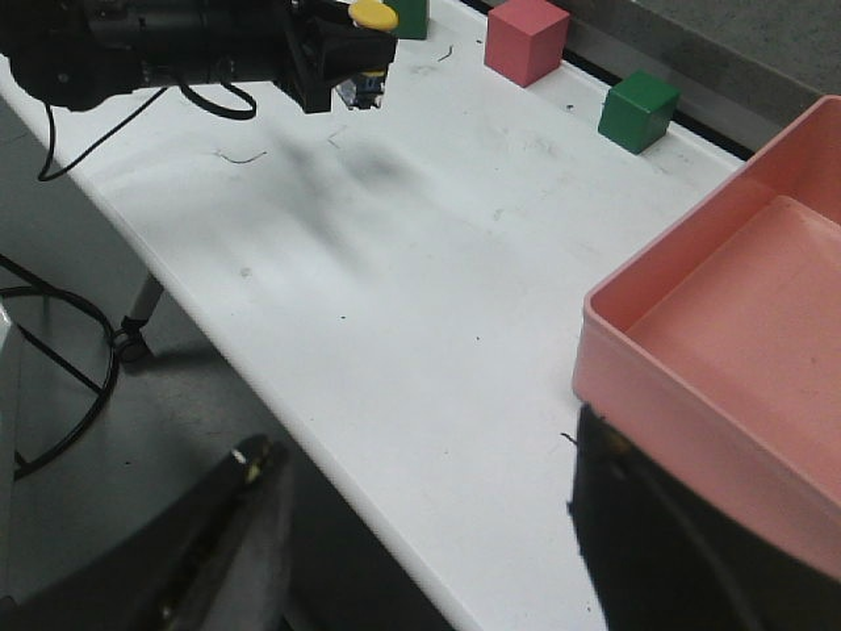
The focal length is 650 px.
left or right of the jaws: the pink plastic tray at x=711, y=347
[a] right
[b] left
[a]
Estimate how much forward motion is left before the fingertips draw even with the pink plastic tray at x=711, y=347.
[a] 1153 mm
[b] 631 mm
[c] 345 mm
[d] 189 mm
[c]
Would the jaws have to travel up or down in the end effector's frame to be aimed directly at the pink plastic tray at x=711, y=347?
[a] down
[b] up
[a]
